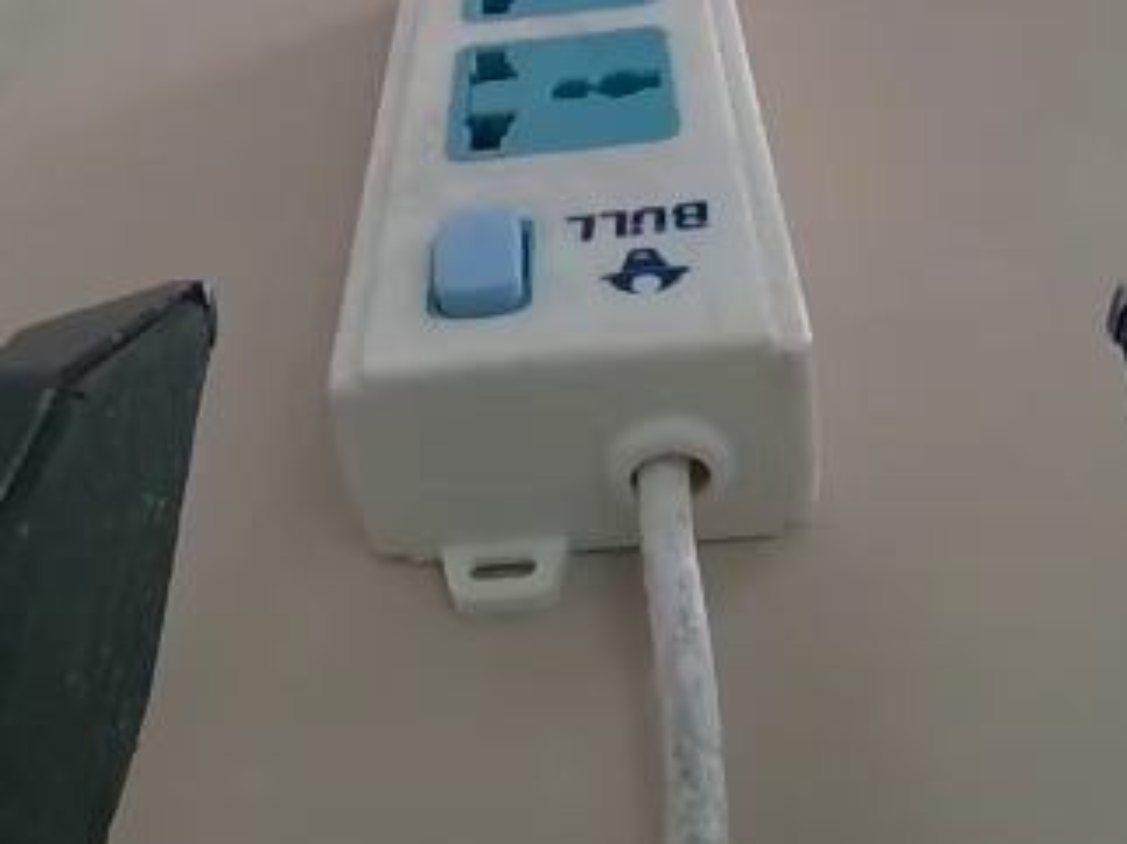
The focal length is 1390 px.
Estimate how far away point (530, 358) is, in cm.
15.6
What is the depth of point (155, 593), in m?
0.090
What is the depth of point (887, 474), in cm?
17.8
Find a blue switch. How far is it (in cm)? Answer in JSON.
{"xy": [481, 253], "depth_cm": 16.6}
